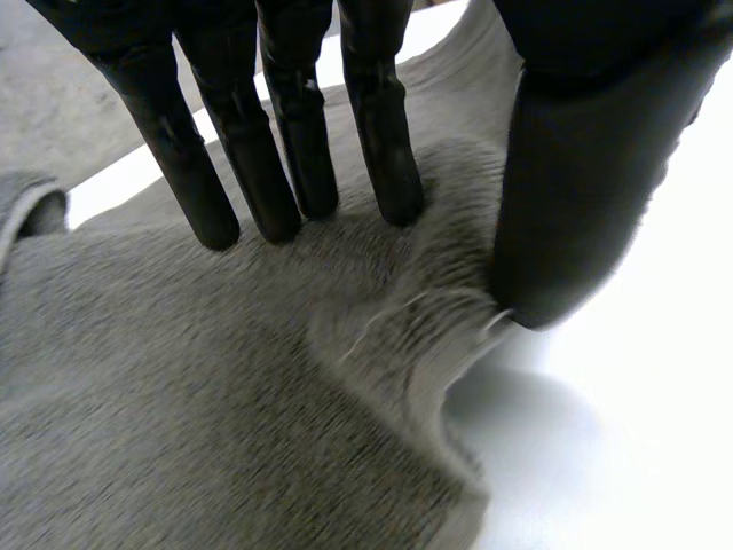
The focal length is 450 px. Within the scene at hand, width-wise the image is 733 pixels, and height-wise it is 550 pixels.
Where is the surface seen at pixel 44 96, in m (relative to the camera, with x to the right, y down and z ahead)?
(-0.412, -0.232, 0.568)

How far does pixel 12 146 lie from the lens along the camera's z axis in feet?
1.789

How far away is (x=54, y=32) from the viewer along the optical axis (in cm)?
57.0

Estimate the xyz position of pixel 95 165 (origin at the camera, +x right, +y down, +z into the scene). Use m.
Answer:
(-0.379, -0.158, 0.622)

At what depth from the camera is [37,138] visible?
22.24 inches

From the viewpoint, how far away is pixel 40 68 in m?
0.562

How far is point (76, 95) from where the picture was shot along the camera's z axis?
0.595 metres

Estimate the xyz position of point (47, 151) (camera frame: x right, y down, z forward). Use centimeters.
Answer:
(-41.3, -16.4, 57.5)

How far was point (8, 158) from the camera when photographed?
1.786 ft

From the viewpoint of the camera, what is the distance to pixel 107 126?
630mm

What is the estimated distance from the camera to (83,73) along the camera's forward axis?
599mm

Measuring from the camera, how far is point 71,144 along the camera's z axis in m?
0.597
